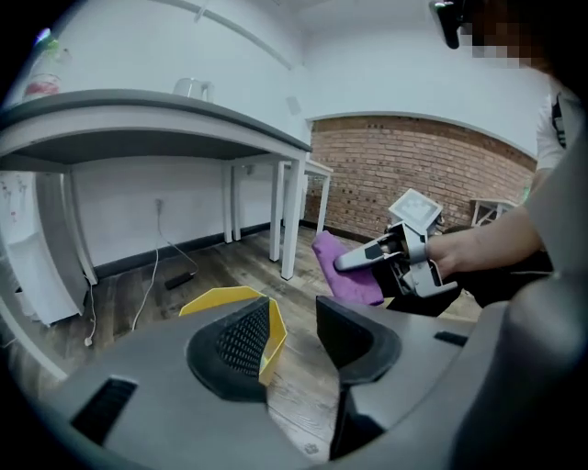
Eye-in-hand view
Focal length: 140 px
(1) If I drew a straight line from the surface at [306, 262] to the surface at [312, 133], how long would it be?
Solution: 163.3 cm or so.
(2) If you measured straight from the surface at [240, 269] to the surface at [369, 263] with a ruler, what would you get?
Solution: I get 84.3 cm.
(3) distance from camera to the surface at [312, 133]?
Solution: I'd say 157.9 cm.
